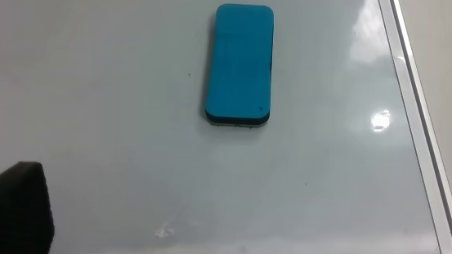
Operator: The eraser — how far ahead of the fingertips along the approach axis? Roughly is fine. Reply in plain English.
Robot: Estimated 11 inches.
